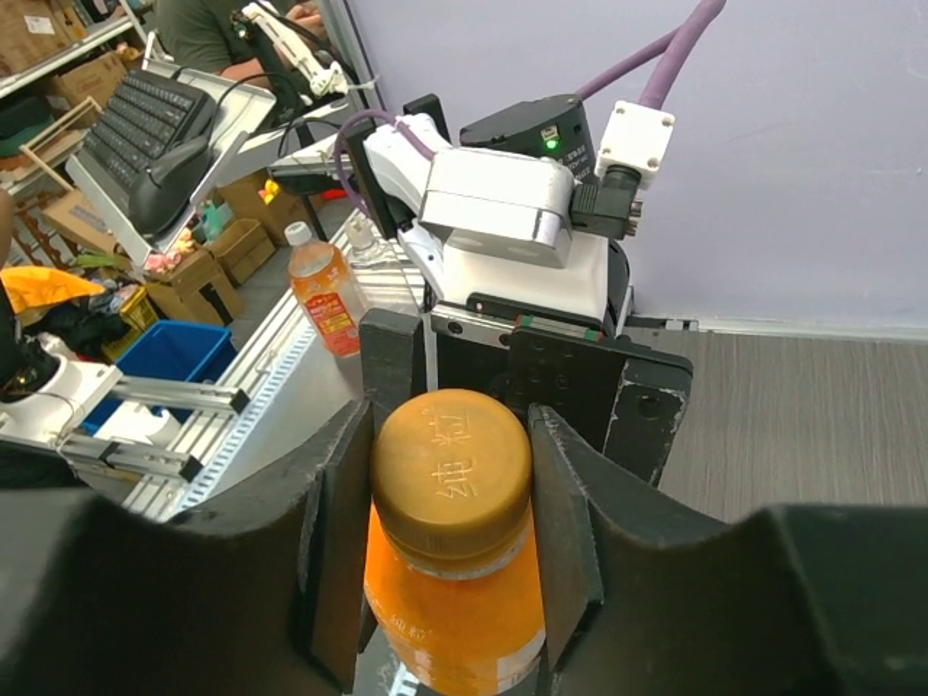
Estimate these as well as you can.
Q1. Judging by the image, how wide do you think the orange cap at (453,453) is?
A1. Around 3.5cm, I'd say.

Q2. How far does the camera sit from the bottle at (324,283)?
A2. Looks like 74.8cm.

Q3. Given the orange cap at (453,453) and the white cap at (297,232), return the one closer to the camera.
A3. The orange cap, I think.

